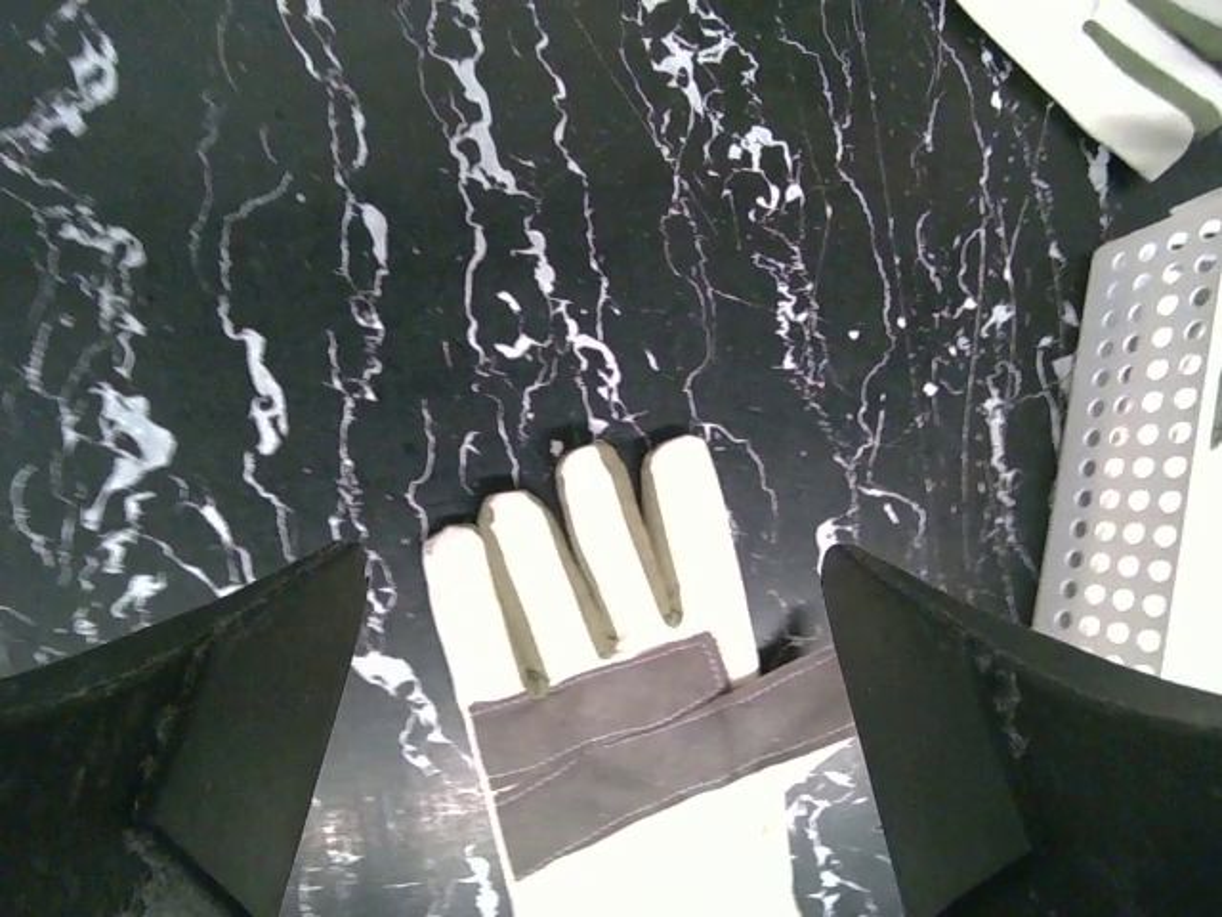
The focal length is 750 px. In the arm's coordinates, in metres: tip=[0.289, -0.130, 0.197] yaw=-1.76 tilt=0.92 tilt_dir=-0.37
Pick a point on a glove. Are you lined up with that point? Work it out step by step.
Glove: at (638, 749)
Spot straight below the gripper: (509, 523)
Offset right in the picture ≈ 0.061 m
Offset up in the picture ≈ -0.105 m
Picture right, in the arm's axes = (cos(yaw), sin(yaw)) = (cos(-1.76), sin(-1.76)) = (-0.188, -0.982)
Picture up, in the arm's axes = (-sin(yaw), cos(yaw)) = (0.982, -0.188)
Move = offset right × picture right + offset up × picture up = 0.061 × (-0.188, -0.982) + (-0.105) × (0.982, -0.188) = (-0.115, -0.040) m
New position = tip + move = (0.289, -0.130) + (-0.115, -0.040) = (0.174, -0.170) m
Length of the move = √((-0.115)² + (-0.040)²) = 0.122 m
Lined up (within 0.02 m)? 0.122 ≥ 0.02, so no
